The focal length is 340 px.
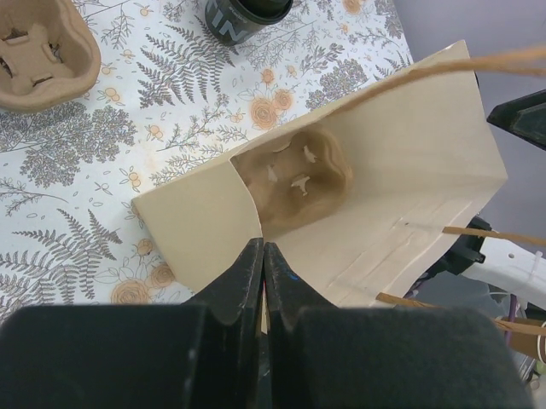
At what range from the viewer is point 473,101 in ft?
0.782

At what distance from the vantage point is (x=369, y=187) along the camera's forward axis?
322mm

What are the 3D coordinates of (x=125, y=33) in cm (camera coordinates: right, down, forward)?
(-16.1, -19.9, 37.9)

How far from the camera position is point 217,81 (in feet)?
1.426

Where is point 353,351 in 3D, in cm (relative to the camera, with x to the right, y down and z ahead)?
(0.8, 1.3, 3.0)

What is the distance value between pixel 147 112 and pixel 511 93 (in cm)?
62.4

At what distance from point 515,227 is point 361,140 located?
61.1 cm

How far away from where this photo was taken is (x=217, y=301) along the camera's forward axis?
0.080m

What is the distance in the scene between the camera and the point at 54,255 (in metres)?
0.335

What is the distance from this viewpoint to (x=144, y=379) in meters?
0.029

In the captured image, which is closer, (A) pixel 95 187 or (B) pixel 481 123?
(B) pixel 481 123

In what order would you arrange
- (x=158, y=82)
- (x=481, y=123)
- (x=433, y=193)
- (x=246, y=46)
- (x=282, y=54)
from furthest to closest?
(x=282, y=54)
(x=246, y=46)
(x=158, y=82)
(x=433, y=193)
(x=481, y=123)

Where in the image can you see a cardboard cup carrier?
[295, 175]

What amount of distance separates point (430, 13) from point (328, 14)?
0.227m

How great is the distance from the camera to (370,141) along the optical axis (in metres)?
0.305

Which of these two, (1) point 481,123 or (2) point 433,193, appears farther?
(2) point 433,193

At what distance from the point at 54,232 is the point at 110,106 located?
147mm

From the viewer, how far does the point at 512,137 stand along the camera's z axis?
0.635m
